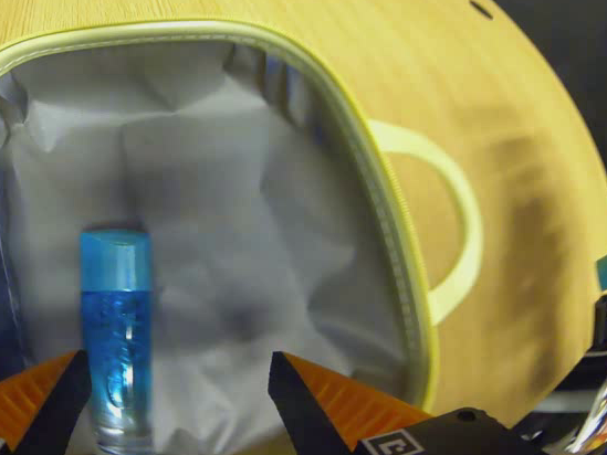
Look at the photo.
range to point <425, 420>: 0.09 m.
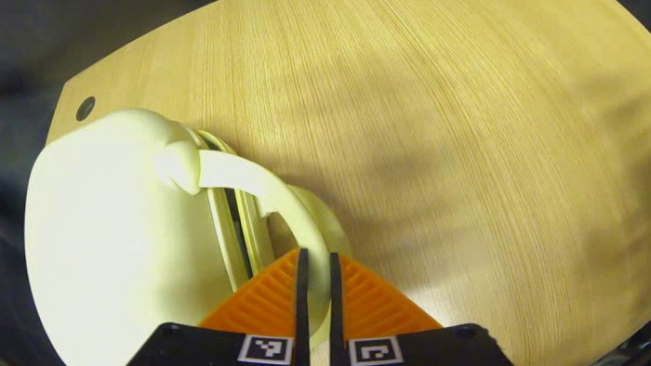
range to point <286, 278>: 0.13 m.
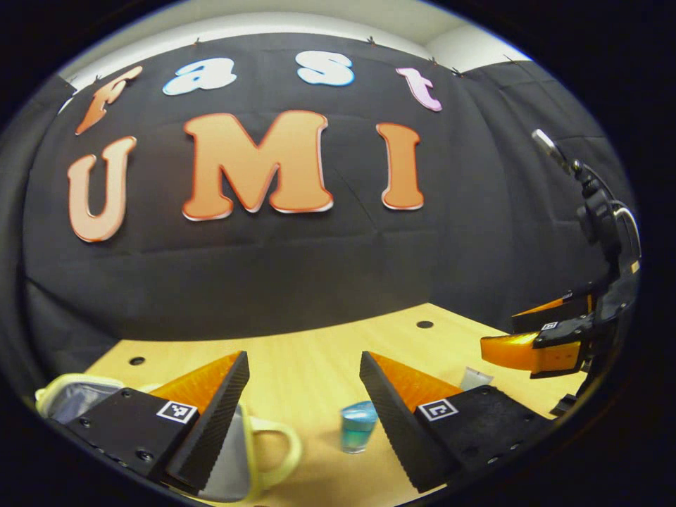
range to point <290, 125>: 0.48 m.
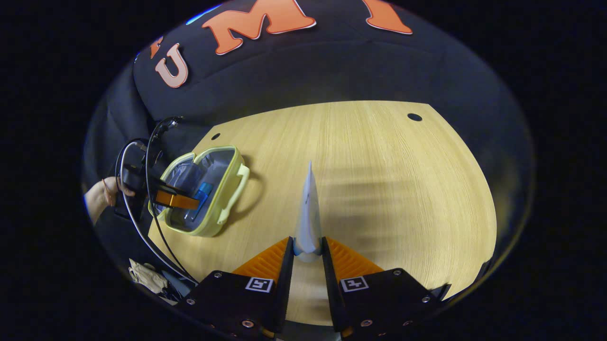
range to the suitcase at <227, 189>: 0.31 m.
